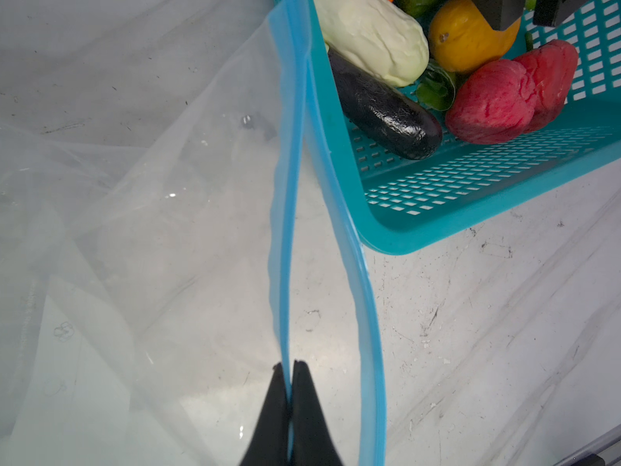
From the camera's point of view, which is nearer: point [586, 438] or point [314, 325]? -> point [314, 325]
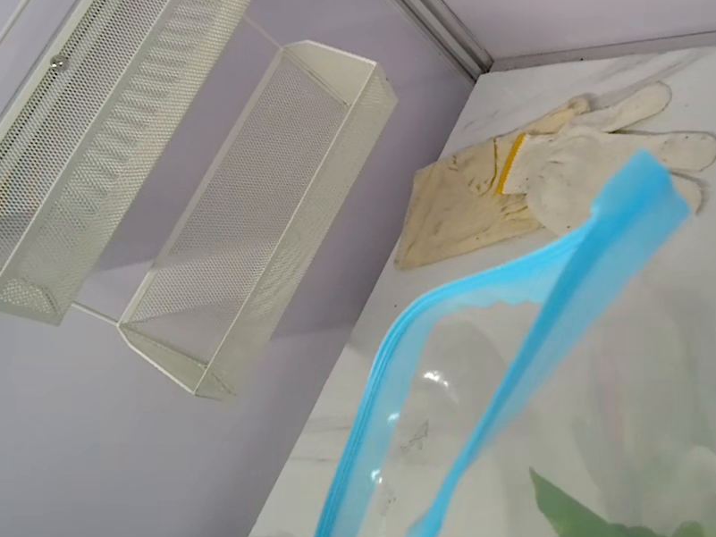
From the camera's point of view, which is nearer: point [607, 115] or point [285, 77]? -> point [607, 115]
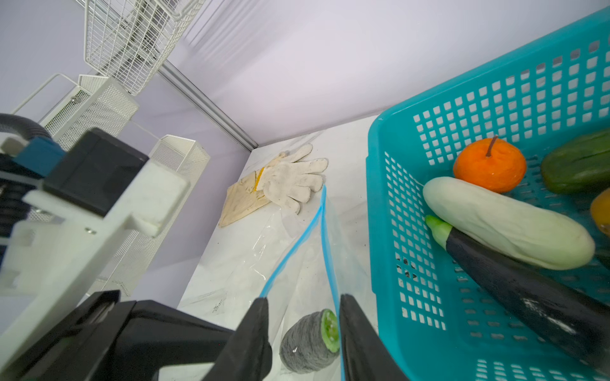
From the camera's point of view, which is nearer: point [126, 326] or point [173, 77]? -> point [126, 326]
